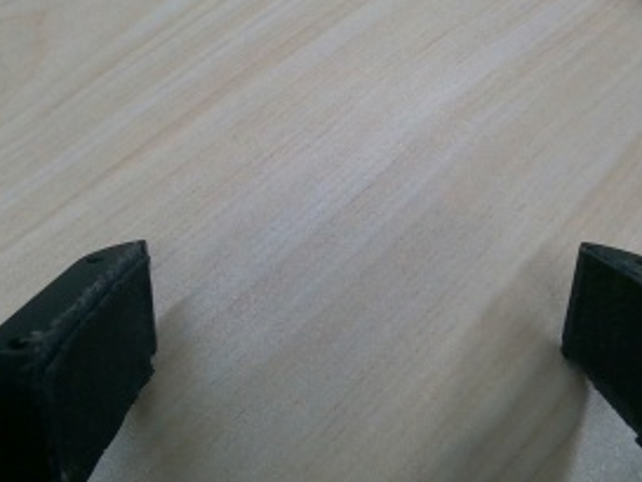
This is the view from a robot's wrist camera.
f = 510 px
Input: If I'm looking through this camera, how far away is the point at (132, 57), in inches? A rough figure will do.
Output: Approx. 6 inches.
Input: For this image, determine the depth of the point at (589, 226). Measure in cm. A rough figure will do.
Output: Approx. 12 centimetres.
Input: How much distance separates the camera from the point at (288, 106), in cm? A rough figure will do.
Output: Approx. 13 centimetres.
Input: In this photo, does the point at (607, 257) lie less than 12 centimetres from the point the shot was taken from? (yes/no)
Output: Yes.
